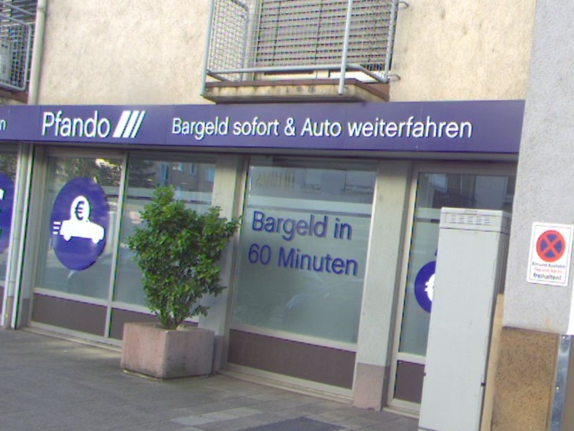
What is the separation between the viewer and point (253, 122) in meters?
7.89

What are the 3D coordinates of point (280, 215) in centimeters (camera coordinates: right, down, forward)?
(-5, 1, 916)

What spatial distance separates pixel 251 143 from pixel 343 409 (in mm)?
2793

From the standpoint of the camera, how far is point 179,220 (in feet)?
26.1

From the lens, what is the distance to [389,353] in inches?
278

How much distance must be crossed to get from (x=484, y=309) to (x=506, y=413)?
2.40ft

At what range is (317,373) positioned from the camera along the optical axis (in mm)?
7637

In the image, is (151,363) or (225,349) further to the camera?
(225,349)

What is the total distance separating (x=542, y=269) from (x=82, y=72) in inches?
301

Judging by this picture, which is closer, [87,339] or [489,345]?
[489,345]

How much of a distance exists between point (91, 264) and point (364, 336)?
4444 millimetres

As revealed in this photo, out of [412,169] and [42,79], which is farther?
[42,79]

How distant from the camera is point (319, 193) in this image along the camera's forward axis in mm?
10167

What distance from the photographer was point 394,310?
712 centimetres

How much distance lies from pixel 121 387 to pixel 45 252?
13.4ft

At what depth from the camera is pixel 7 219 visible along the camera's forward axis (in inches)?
454

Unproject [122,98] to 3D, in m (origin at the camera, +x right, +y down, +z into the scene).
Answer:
(-1.97, -1.37, 10.03)

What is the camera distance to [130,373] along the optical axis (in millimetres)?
8103

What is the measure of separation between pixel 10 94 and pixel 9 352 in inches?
158

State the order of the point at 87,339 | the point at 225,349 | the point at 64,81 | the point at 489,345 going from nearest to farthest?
the point at 489,345 < the point at 225,349 < the point at 87,339 < the point at 64,81

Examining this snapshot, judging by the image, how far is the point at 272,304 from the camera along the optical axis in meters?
8.36

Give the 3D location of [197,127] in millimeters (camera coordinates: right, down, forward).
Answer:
(-915, -895, 8413)

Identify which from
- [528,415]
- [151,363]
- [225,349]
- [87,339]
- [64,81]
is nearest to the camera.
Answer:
[528,415]
